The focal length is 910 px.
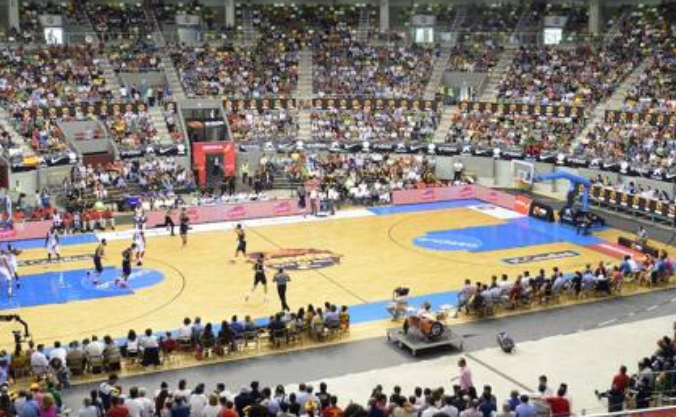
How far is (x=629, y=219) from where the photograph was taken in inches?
1688

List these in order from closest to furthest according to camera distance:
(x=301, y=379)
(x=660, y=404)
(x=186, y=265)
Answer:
(x=660, y=404), (x=301, y=379), (x=186, y=265)

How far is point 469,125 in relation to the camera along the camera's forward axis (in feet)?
184

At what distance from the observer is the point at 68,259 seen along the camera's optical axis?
36.3 m

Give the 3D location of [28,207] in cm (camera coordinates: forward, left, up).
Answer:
(4369, 1500, 4)

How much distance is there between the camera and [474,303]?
2826 centimetres

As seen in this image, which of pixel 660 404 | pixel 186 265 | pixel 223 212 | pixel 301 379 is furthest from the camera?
pixel 223 212

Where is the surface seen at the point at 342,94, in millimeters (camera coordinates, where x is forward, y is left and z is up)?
(60540, -259, 7558)

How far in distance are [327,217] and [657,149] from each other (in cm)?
1774

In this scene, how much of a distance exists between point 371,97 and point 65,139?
65.7 feet

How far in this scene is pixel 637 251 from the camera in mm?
36619

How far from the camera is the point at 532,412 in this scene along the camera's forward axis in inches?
646

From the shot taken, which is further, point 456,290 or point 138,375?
point 456,290

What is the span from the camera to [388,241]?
127 ft

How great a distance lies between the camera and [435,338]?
25.3 meters

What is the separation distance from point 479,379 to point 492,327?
443 cm

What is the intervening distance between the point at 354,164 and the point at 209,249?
50.5 feet

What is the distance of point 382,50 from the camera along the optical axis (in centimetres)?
6604

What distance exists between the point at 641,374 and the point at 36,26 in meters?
52.5

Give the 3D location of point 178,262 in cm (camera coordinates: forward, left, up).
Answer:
(3550, 625, -213)

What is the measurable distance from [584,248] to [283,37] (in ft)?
115

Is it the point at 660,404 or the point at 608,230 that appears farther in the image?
the point at 608,230

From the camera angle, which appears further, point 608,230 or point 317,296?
point 608,230
